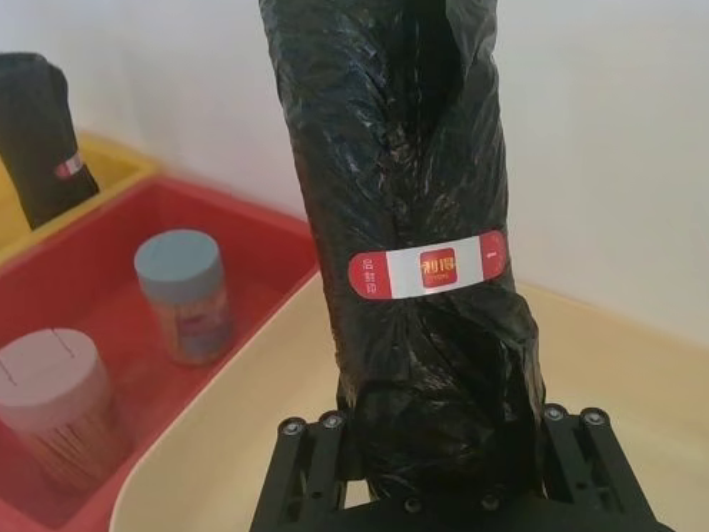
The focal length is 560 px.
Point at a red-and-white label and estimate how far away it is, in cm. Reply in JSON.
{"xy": [419, 271], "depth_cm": 11.2}
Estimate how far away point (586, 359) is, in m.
0.359
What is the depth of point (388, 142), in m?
0.107
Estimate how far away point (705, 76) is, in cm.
26.2
